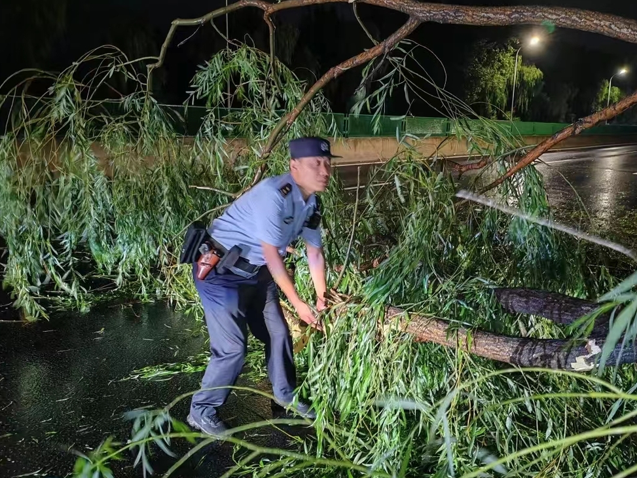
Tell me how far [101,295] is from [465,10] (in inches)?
175

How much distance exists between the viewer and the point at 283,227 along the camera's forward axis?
2874 millimetres

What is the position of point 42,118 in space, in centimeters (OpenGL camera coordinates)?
(-229, 100, -467)

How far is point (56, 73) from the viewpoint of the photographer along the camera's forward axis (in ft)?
16.6

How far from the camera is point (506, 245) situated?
3714 mm

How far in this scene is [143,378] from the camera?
3862 mm

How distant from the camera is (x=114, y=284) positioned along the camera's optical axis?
5945 mm

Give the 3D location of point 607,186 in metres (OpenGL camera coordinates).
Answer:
(7.56, 1.38, -13.99)

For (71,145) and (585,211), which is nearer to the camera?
(585,211)

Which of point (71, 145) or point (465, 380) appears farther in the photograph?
point (71, 145)

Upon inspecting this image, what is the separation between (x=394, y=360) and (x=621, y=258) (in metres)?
3.85

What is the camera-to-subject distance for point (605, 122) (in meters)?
3.00

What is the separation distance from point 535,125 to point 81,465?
36.8 m

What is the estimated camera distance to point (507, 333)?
3.04m

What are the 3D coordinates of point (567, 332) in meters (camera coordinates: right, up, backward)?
(1.30, -0.49, -2.81)

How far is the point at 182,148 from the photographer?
513 cm

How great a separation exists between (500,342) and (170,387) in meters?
2.27

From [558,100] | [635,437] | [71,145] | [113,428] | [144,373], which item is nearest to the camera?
[635,437]

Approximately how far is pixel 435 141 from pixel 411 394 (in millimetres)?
2081

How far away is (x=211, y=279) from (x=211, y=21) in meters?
2.14

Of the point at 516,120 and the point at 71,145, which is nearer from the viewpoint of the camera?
the point at 516,120

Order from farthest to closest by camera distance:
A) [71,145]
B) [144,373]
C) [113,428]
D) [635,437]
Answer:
[71,145] > [144,373] > [113,428] > [635,437]

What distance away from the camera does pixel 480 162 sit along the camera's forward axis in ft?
11.9
